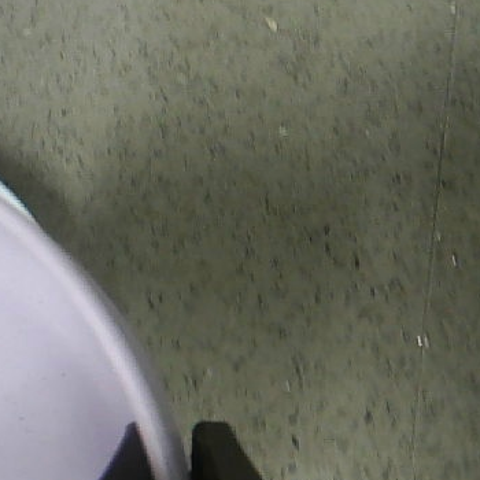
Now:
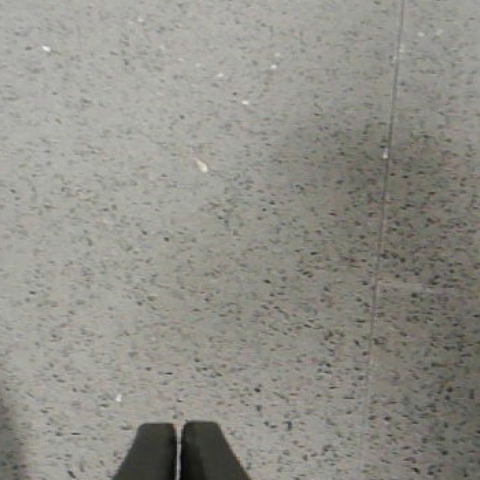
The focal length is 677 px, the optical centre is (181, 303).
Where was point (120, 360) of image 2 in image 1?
[194, 203]
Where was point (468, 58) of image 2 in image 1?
out of view
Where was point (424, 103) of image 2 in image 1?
out of view
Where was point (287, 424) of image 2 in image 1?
[351, 259]
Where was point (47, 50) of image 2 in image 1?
out of view
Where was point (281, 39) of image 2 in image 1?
out of view
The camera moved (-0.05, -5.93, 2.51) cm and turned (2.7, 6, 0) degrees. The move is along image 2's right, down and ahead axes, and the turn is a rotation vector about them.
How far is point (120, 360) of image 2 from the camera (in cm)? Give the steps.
In image 1: (194, 203)
Lens distortion: small
With the camera's turn undone = (194, 203) rotated by (-2.7, -6, 0) degrees = (123, 235)
Parallax in y = 235 - 360 = -125 px
Pixels from centre = 235 - 303 = -68 px
Depth = (focal length * move down - pixels from centre * move ahead) / parallax = (677 * (-5.93) - (-68) * 2.51) / (-125) = (-4014.61 - (-170.68)) / (-125) = -3843.93 / (-125) = 30.8 cm
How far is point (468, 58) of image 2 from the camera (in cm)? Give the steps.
In image 1: out of view, so can't triangulate
Depth ≈ 36.4 cm
